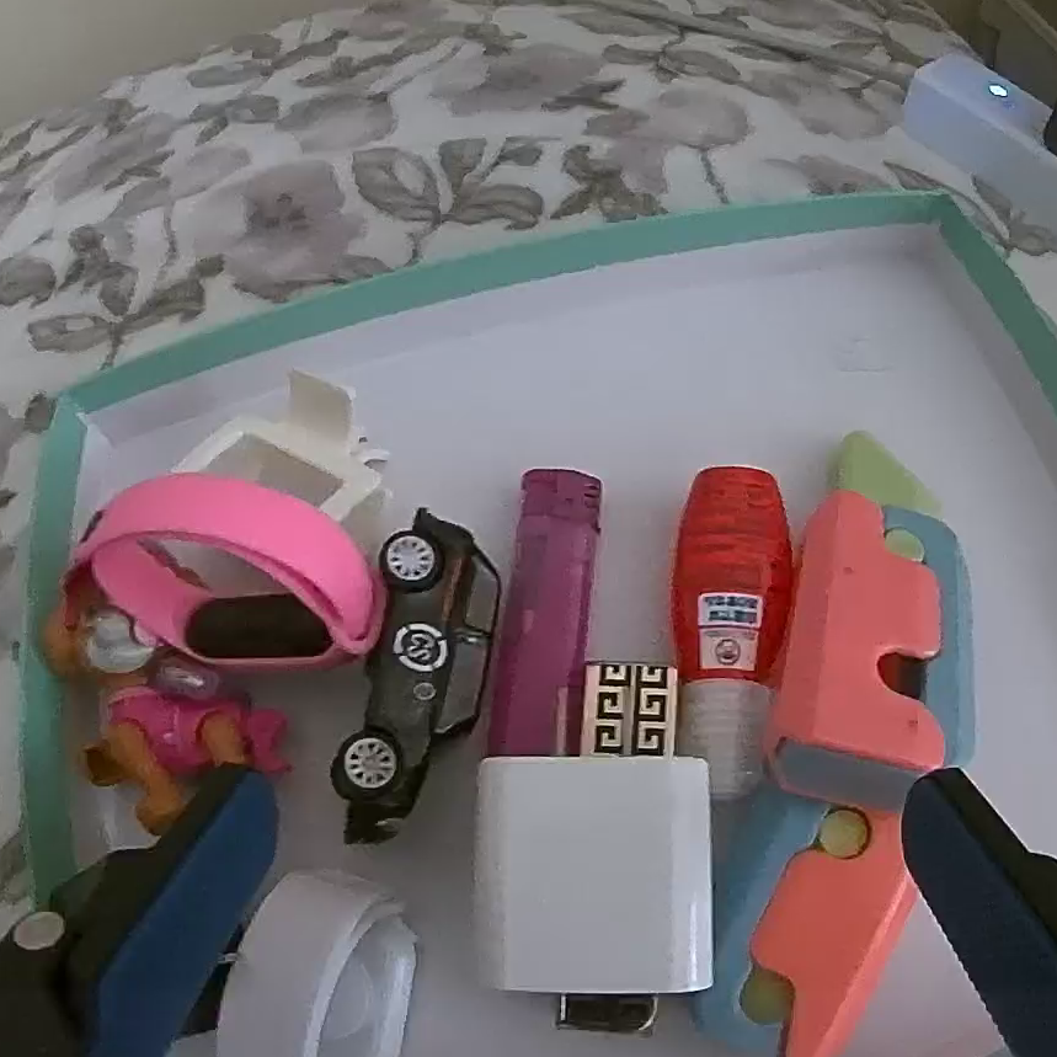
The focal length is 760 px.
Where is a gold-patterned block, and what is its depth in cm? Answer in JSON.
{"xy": [630, 710], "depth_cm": 15.7}
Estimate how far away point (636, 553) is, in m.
0.190
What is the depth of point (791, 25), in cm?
31.2
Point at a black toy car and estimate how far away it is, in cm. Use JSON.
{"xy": [423, 667], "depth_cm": 15.0}
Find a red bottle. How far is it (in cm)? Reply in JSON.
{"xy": [729, 593], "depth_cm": 16.3}
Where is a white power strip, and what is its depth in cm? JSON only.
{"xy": [1024, 156], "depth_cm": 23.3}
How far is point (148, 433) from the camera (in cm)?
21.3
